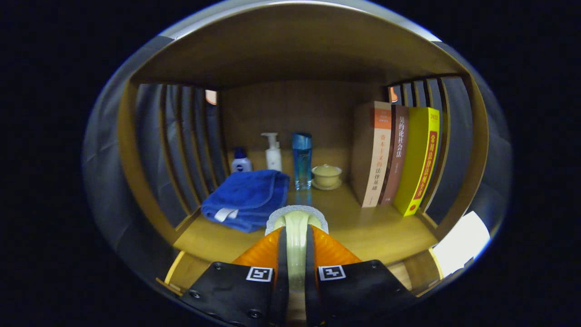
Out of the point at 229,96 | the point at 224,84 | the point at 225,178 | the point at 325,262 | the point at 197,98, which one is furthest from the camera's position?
the point at 225,178

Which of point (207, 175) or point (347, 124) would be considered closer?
point (207, 175)

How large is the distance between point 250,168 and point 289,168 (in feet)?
0.43

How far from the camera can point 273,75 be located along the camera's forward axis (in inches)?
13.17

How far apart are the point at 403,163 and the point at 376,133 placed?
11.3 cm

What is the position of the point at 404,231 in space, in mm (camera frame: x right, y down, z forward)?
(234, 152, 225)

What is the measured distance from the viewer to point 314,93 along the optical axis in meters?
0.40

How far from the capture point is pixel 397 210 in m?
0.30

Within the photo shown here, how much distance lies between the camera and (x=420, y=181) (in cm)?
23.0

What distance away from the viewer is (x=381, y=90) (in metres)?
0.37

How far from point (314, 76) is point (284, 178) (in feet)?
1.13

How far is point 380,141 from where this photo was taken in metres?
0.27

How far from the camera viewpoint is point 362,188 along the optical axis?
35.1 centimetres

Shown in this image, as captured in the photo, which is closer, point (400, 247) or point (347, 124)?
point (400, 247)

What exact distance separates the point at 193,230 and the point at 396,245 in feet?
1.42

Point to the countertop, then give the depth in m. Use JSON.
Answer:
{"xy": [363, 231], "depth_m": 0.256}

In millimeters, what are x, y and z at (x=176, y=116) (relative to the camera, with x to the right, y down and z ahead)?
(-263, -134, 232)

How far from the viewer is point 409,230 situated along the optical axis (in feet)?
0.74

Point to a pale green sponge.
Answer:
[295, 227]
